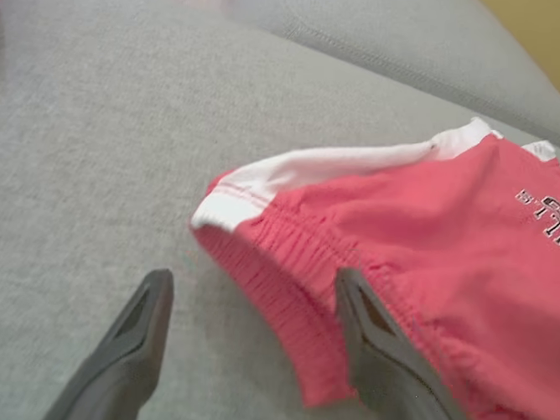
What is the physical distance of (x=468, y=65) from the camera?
0.613m

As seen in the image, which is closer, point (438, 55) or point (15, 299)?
point (15, 299)

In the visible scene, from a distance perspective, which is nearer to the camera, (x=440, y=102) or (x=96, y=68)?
(x=96, y=68)

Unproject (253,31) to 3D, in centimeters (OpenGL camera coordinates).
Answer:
(-2.2, 14.7, -35.1)

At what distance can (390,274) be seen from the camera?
0.130 meters

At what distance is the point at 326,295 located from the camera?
12.2cm

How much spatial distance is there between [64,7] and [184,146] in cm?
14.1

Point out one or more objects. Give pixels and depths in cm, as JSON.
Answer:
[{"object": "elastic waistband", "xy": [302, 298], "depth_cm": 13.4}]

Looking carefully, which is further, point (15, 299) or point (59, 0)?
point (59, 0)

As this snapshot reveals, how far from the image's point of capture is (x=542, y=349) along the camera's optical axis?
0.154m

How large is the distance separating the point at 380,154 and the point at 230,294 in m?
0.088

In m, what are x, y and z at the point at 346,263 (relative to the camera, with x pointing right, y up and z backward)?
(0.021, -0.017, -0.128)

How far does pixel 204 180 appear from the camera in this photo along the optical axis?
0.618ft

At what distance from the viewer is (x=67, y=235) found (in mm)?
145

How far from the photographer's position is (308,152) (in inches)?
6.23

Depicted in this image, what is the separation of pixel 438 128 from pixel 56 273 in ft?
0.945

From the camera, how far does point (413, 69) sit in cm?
56.9

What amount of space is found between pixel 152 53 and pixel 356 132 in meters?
0.134
